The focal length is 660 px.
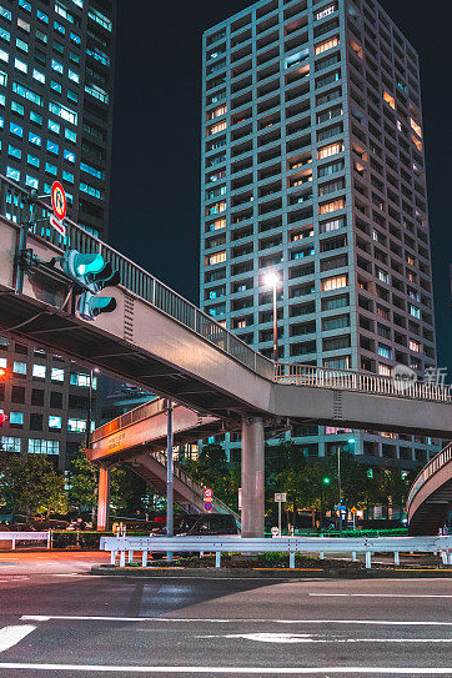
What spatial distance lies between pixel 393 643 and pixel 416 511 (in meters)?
34.9

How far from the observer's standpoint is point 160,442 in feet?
127

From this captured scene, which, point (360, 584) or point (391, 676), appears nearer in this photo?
point (391, 676)

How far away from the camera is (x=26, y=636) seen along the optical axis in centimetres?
911

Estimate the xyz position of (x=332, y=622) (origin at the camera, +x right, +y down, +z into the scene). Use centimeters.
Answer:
(174, 463, 1041)

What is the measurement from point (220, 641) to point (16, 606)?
17.2 feet

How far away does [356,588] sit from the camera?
16039 mm

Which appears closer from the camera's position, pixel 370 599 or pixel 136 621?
pixel 136 621

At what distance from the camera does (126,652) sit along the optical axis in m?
8.15

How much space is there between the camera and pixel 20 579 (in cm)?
1782

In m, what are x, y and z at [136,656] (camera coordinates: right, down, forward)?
(-1.10, 3.90, 7.93)

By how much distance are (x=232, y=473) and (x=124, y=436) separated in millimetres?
25380

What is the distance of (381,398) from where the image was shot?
101 feet

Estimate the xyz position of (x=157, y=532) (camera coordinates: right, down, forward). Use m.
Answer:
(-3.87, 11.05, 37.11)

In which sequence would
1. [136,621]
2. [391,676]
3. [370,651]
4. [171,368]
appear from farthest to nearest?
[171,368] > [136,621] > [370,651] > [391,676]

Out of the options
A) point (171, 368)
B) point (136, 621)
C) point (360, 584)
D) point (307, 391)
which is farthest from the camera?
point (307, 391)

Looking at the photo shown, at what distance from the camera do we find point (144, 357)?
20185 mm

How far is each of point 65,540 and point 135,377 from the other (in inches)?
863

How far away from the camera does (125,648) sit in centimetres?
838

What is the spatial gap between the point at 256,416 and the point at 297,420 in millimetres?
2086

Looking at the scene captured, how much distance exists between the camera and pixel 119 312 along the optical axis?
18.1 metres

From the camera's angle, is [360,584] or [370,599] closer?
[370,599]

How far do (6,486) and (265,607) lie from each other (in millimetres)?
54351
